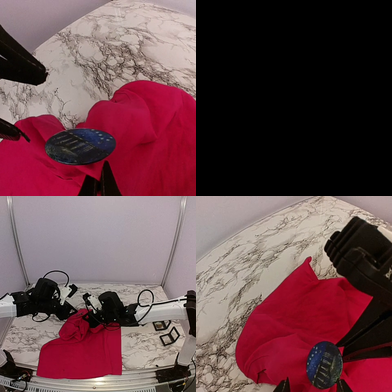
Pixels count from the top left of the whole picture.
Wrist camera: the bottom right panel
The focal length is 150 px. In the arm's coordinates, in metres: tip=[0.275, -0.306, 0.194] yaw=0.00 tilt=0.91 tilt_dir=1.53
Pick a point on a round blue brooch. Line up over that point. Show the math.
Round blue brooch: at (324, 365)
Going straight down, the gripper lands at: (311, 385)
Error right in the picture ≈ 0.012 m
Error up in the picture ≈ 0.018 m
Picture right, in the arm's axes = (cos(yaw), sin(yaw)) = (cos(0.00), sin(0.00)) = (1.000, 0.000)
Picture up, in the arm's axes = (-sin(yaw), cos(yaw)) = (0.000, 1.000)
Move = error right × picture right + error up × picture up = 0.012 × (1.000, 0.000) + 0.018 × (0.000, 1.000) = (0.012, 0.018) m
Goal = tip + move = (0.275, -0.306) + (0.012, 0.018) = (0.287, -0.288) m
Distance to move = √(0.012² + 0.018²) = 0.022 m
Lined up before moving (within 0.02 m)? 0.022 ≥ 0.02, so no
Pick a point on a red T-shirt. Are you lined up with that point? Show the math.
Red T-shirt: at (295, 318)
Going straight down, the gripper lands at: (311, 385)
Error right in the picture ≈ -0.026 m
Error up in the picture ≈ 0.130 m
Picture right, in the arm's axes = (cos(yaw), sin(yaw)) = (cos(0.00), sin(0.00)) = (1.000, 0.000)
Picture up, in the arm's axes = (-sin(yaw), cos(yaw)) = (0.000, 1.000)
Move = error right × picture right + error up × picture up = -0.026 × (1.000, 0.000) + 0.130 × (0.000, 1.000) = (-0.026, 0.130) m
Goal = tip + move = (0.275, -0.306) + (-0.026, 0.130) = (0.249, -0.176) m
Distance to move = √((-0.026)² + 0.130²) = 0.133 m
Lined up (within 0.02 m)? 0.133 ≥ 0.02, so no
